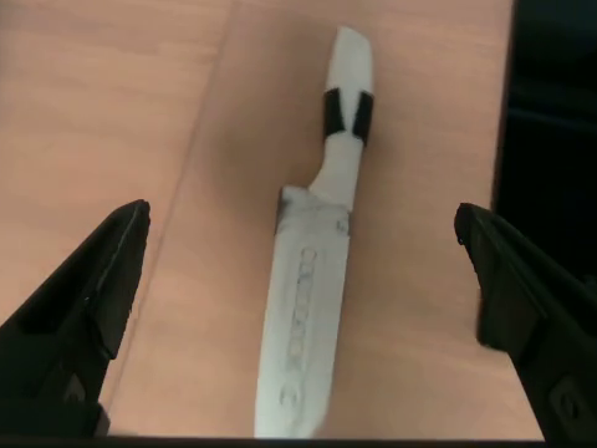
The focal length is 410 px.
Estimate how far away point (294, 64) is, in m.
0.312
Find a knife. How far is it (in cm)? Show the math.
Pixel: (309, 299)
Edges: (277, 229), (348, 239)
Span in pixels = √((348 - 277)² + (239 - 229)²) = 72 px
Actual span ≈ 4.6 cm
Distance from the camera = focal length · actual span / span in pixels = 410 · 4.6 / 72 = 26.2 cm
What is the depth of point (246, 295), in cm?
26.4
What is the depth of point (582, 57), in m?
0.302
